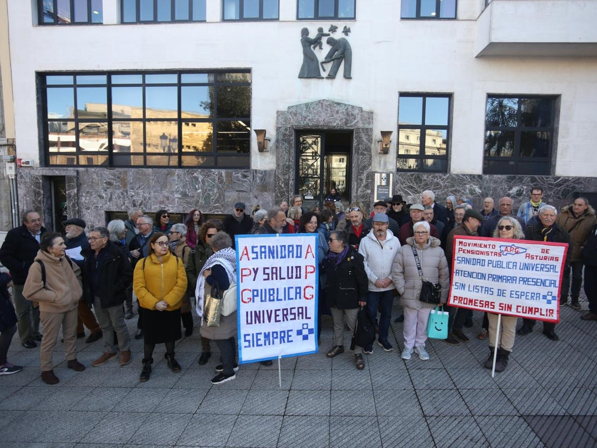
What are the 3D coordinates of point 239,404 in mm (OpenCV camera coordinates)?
(-653, 1997, 4037)

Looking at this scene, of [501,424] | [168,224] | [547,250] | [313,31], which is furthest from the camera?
[313,31]

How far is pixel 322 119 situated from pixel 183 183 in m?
5.01

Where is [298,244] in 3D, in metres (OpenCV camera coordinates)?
(0.00, 0.24, 4.36)

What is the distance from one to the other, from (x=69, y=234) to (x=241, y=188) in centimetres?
679

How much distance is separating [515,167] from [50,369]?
1275cm

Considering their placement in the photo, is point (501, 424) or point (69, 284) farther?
point (69, 284)

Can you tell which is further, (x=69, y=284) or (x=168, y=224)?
(x=168, y=224)

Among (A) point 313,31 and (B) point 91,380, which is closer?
(B) point 91,380

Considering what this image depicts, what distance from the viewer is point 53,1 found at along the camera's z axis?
12334 mm

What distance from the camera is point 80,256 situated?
214 inches

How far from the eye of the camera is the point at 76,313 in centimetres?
482

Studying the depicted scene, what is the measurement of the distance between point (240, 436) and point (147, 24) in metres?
12.6

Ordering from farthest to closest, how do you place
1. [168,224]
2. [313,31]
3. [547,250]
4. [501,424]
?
1. [313,31]
2. [168,224]
3. [547,250]
4. [501,424]

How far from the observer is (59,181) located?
13029 millimetres

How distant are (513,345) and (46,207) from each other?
558 inches

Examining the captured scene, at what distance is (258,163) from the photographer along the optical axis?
11.9m

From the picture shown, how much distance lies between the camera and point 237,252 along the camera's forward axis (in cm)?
408

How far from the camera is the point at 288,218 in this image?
6.57 m

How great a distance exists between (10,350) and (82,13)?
11.6 m

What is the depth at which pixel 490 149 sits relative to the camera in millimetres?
11573

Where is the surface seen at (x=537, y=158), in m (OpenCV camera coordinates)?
(7.55, -2.08, 11.55)

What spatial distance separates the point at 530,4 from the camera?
1000 centimetres
